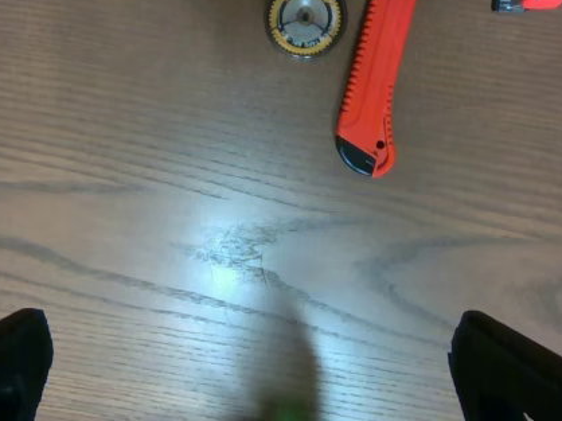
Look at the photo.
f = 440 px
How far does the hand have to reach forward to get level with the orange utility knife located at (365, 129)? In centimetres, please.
approx. 17.1 centimetres
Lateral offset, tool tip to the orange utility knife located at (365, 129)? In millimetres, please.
right by 70 millimetres
